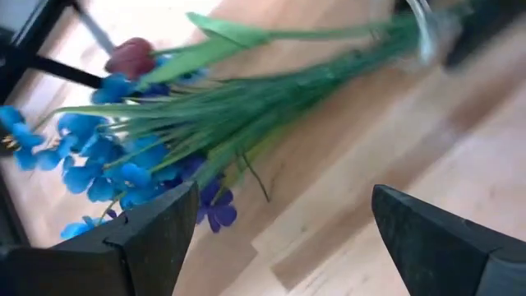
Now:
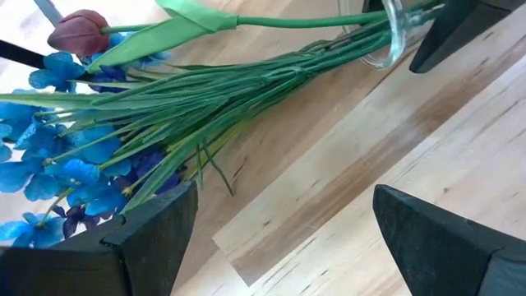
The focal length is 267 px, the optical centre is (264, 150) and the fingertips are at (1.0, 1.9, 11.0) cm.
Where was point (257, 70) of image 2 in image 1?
[291, 79]
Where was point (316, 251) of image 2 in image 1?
[353, 258]
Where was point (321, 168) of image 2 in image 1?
[356, 172]
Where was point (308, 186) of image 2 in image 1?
[343, 191]
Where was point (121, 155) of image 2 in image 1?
[167, 161]
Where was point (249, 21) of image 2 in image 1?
[281, 36]
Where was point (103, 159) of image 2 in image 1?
[153, 164]
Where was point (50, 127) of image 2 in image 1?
[107, 139]
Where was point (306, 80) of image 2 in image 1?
[340, 87]
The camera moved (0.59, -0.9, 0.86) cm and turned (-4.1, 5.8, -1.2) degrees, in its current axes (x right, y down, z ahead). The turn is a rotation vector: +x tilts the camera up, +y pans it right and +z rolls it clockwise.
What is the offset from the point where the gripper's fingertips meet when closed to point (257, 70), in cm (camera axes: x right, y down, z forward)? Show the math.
Match in image 1: (291, 79)
Lens distortion: small
Without the rotation = (291, 79) rotated by (4.1, -5.8, 1.2) degrees = (266, 59)
Shift in y = 59 − 70 = -11 px
Pixels from centre = 59 − 150 = -91 px
Depth = (focal length × move down − pixels from centre × move ahead) / shift = (267 × (-0.9) − (-91) × 0.86) / (-11) = (-240.3 − (-78.26)) / (-11) = -162.04 / (-11) = 14.7 cm
Right of the camera = (x − centre x) × depth / focal length = (257 − 264) × 14.7 / 267 = -0.4 cm
Down from the camera = (y − centre y) × depth / focal length = (70 − 150) × 14.7 / 267 = -4.4 cm
Offset = (right, down, depth) − fingertips = (-0.4, -4.4, 14.7) − (1.0, 1.9, 11.0) = (-1.4, -6.3, 3.7) cm
Between the fingers? no
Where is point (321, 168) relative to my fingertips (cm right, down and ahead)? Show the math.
Match in image 1: (356, 172)
Lens distortion: small
Without the rotation = (356, 172) rotated by (4.1, -5.8, 1.2) degrees = (326, 154)
Shift in y = 154 − 168 = -14 px
Pixels from centre = 154 − 150 = 4 px
Depth = (focal length × move down − pixels from centre × move ahead) / shift = (267 × (-0.9) − 4 × 0.86) / (-14) = (-240.3 − 3.44) / (-14) = -243.74 / (-14) = 17.4 cm
Right of the camera = (x − centre x) × depth / focal length = (321 − 264) × 17.4 / 267 = 3.7 cm
Down from the camera = (y − centre y) × depth / focal length = (168 − 150) × 17.4 / 267 = 1.2 cm
Offset = (right, down, depth) − fingertips = (3.7, 1.2, 17.4) − (1.0, 1.9, 11.0) = (2.7, -0.7, 6.4) cm
Between the fingers? no
